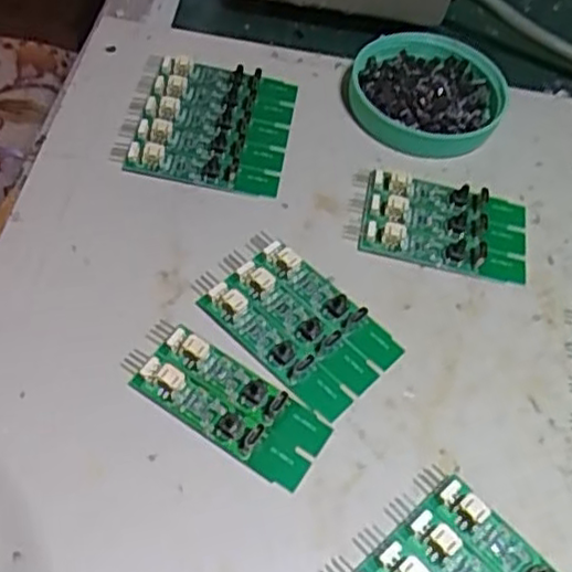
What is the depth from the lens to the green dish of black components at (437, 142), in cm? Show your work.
Edges: (347, 95), (508, 95)
Real span across the view ≈ 7.0 cm
Span in the image = 508 - 347 = 161 px
Focal length ≈ 730 px
Depth = focal length · real span / span in the image = 730 · 7.0 / 161 = 31.7 cm
